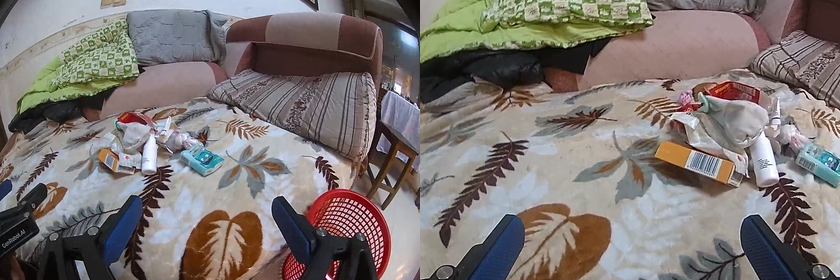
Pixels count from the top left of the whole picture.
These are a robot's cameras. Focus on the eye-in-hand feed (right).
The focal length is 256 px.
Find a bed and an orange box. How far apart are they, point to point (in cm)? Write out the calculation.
Bed: at (568, 157), depth ≈ 35.2 cm
Orange box: at (697, 163), depth ≈ 28.7 cm
Difference in the image plane ≈ 16.5 cm
Depth difference = 35.2 − 28.7 = 6.5 cm
Straight-line distance = √(difference in the image plane² + depth difference²) = √(16.5² + 6.5²) = 17.7 cm
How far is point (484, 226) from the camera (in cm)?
22.4
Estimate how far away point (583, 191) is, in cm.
28.7
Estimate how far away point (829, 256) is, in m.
0.176
